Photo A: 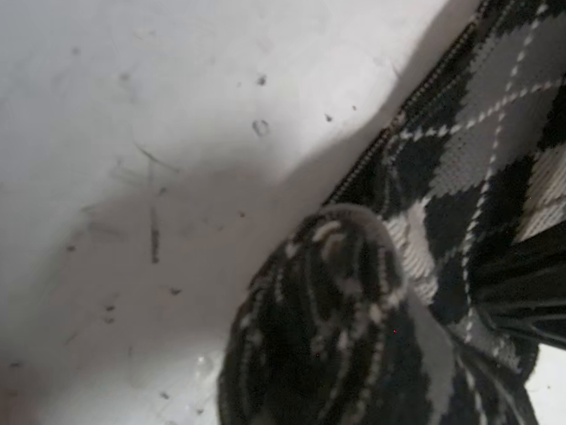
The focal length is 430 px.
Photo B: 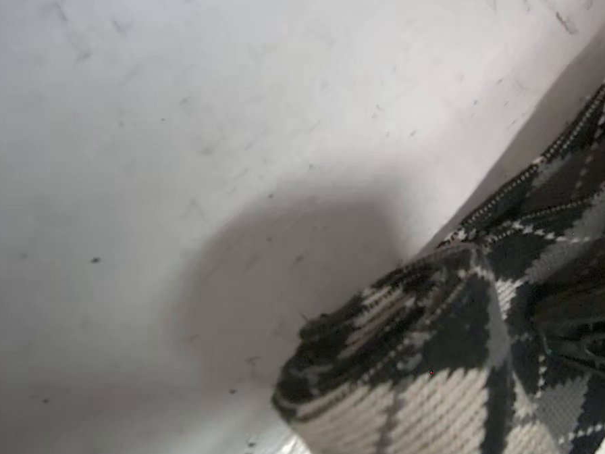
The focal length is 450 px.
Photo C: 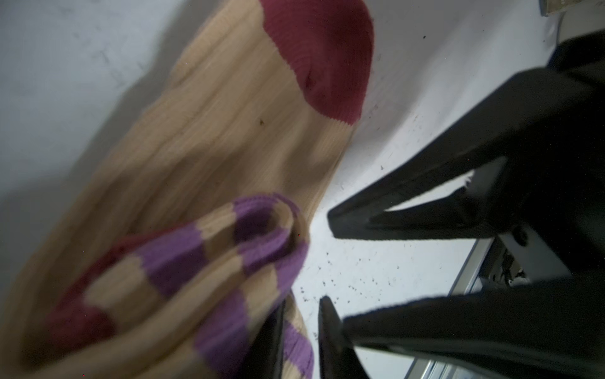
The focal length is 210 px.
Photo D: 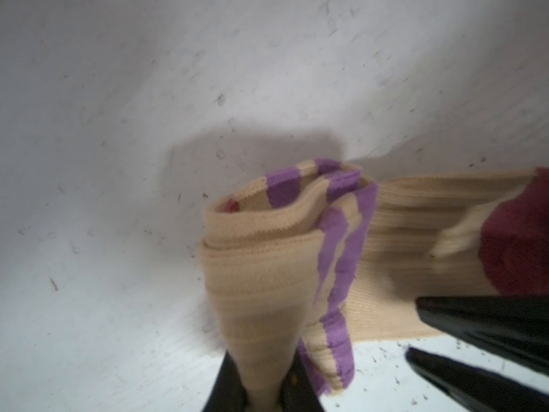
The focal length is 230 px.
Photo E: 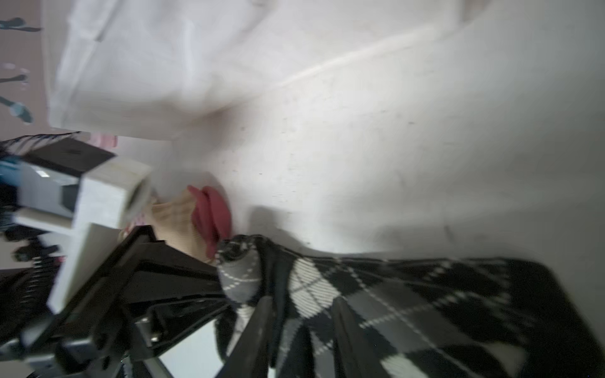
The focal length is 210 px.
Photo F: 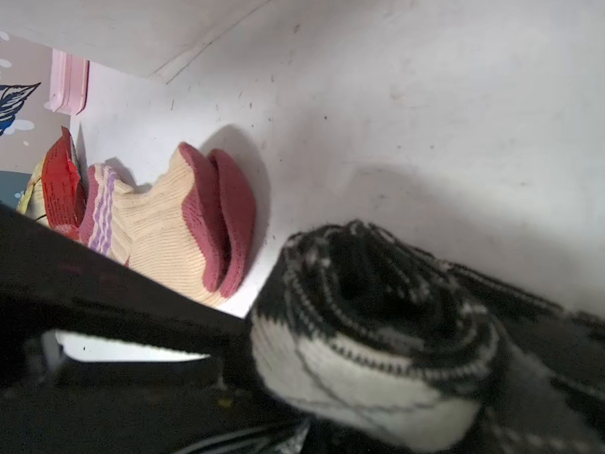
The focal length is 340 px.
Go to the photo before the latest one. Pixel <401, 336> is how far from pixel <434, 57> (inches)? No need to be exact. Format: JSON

{"value_in": 5}

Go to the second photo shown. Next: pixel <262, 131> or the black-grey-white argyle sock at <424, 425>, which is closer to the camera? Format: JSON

{"value": "black-grey-white argyle sock at <424, 425>"}

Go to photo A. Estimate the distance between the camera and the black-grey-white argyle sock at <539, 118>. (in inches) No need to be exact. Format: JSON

{"value_in": 4}

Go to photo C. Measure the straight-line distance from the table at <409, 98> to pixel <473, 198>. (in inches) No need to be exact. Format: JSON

{"value_in": 3}

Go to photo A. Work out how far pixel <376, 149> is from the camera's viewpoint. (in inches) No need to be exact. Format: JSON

{"value_in": 4}

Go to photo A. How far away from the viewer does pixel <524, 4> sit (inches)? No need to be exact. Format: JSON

{"value_in": 4}

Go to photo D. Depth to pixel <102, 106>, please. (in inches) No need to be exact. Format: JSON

{"value_in": 4}

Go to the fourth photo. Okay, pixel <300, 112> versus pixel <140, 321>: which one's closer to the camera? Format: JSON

{"value": "pixel <300, 112>"}

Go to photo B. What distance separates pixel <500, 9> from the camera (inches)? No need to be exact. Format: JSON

{"value_in": 4}

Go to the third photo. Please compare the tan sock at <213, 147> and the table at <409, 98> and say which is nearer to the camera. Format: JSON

{"value": "tan sock"}

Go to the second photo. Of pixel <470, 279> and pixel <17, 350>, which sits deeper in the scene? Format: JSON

{"value": "pixel <17, 350>"}

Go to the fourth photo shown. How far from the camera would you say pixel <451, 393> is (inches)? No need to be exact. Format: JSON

{"value_in": 3}

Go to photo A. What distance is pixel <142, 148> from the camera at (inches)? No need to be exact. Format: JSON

{"value_in": 4}

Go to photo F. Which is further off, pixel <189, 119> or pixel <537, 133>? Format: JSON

{"value": "pixel <189, 119>"}

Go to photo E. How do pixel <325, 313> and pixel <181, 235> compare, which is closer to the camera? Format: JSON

{"value": "pixel <325, 313>"}

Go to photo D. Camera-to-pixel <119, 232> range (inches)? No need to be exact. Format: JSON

{"value_in": 4}

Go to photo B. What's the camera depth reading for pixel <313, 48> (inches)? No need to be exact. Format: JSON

{"value_in": 4}

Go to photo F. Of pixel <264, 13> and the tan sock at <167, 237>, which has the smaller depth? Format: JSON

{"value": "pixel <264, 13>"}

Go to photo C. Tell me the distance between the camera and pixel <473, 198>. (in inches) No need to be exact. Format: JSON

{"value_in": 3}

